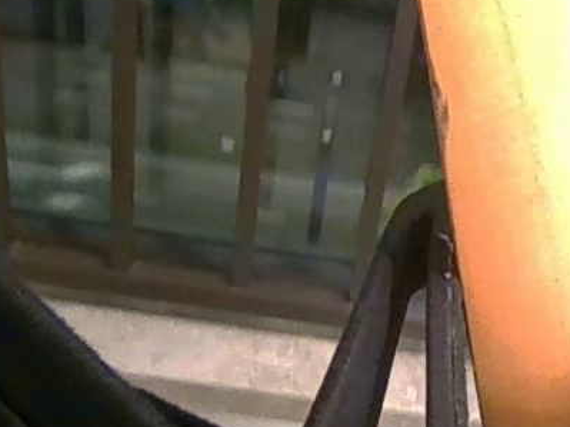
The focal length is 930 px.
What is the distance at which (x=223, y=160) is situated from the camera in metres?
1.03

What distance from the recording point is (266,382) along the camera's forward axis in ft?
3.39

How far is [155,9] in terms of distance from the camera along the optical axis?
950 mm

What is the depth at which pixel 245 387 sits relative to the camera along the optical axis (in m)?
1.03

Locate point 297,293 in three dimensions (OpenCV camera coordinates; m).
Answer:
(0.020, 0.091, 1.073)

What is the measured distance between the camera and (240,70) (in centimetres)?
96.6

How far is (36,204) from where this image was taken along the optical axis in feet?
3.59

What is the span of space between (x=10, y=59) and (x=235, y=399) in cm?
41.9

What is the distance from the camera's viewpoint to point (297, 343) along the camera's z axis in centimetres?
108.2

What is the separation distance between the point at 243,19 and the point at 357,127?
159 millimetres

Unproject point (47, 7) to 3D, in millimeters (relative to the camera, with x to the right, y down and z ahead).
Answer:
(-224, -201, 969)

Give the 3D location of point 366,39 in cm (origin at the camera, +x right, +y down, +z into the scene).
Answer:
(8.5, -17.5, 93.0)

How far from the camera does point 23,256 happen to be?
42.70 inches

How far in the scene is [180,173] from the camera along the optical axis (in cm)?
104.9
